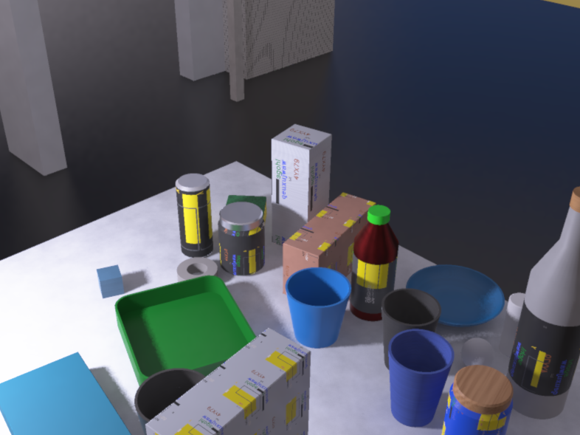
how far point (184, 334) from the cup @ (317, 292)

19.7 cm

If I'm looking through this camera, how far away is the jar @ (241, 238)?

107.9 cm

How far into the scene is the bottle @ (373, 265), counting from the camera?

98.1 cm

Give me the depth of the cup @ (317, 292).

101.7 cm

